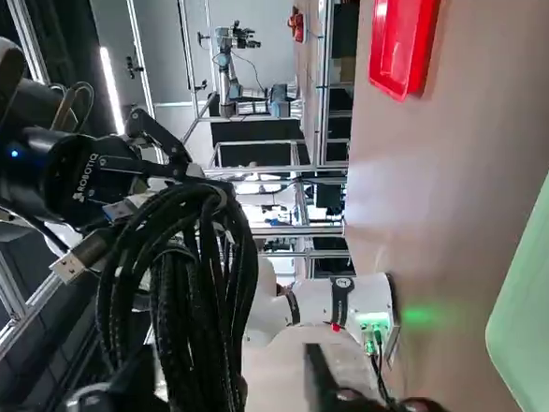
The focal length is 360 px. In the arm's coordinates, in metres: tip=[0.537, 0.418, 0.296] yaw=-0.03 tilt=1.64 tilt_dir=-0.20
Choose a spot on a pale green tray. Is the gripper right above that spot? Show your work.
Pale green tray: pixel (518, 322)
Going straight down, the gripper lands at: (231, 353)
Offset right in the image: about 0.294 m
Offset up in the image: about 0.047 m
Image right, in the arm's axes = (cos(yaw), sin(yaw)) = (cos(-0.03), sin(-0.03)) = (1.000, -0.030)
Image up, in the arm's axes = (-sin(yaw), cos(yaw)) = (0.030, 1.000)
Move = offset right * image right + offset up * image up = 0.294 * (1.000, -0.030) + 0.047 * (0.030, 1.000) = (0.295, 0.038) m
New position = tip + move = (0.537, 0.418) + (0.295, 0.038) = (0.832, 0.456) m
Distance to move = sqrt(0.295^2 + 0.038^2) = 0.297 m
Lined up (within 0.02 m)? 0.297 >= 0.02, so no
